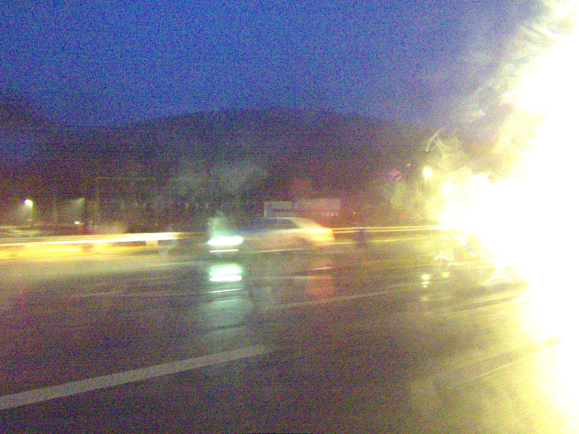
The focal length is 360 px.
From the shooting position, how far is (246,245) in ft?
40.8

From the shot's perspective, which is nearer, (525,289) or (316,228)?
(525,289)

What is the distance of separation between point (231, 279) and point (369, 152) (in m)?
5.40

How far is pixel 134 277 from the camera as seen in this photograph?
8.20m

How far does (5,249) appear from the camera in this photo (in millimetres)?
12600

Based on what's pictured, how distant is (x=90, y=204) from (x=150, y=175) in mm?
30336

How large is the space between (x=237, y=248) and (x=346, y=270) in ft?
14.1

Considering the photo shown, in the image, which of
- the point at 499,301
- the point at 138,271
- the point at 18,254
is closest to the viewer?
the point at 499,301

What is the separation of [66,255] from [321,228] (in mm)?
9721

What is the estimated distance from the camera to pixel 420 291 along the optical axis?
292 inches

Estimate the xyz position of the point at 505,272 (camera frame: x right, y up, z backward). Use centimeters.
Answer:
(585, -146, -986)

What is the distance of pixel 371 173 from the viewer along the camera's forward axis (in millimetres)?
10390

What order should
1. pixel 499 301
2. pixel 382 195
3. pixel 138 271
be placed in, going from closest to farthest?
1. pixel 499 301
2. pixel 138 271
3. pixel 382 195

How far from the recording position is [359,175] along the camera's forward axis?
10577mm

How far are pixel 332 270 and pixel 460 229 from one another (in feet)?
85.2

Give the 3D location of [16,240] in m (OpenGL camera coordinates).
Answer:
(-9.63, -0.80, -12.20)

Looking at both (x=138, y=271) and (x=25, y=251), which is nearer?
(x=138, y=271)

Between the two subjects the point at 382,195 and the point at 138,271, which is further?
the point at 382,195

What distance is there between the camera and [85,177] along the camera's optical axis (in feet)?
115

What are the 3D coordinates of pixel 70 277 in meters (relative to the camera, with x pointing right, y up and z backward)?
(-5.09, -1.35, -8.07)

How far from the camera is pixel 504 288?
25.2 ft

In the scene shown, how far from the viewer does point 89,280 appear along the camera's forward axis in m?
7.88

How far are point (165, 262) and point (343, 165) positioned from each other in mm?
6092
